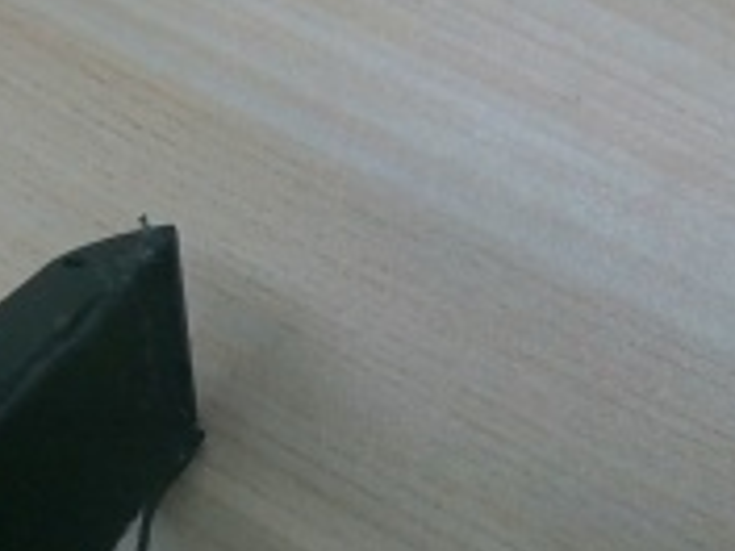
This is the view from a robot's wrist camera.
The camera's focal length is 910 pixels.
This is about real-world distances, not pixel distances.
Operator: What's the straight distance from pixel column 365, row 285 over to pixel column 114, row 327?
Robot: 39 millimeters.
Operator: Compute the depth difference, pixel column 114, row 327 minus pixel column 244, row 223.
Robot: -39 millimeters.
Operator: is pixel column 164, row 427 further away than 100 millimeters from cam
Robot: No.
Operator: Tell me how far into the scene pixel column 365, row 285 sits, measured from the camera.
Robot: 109 millimeters.
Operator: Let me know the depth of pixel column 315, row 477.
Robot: 101 millimeters.
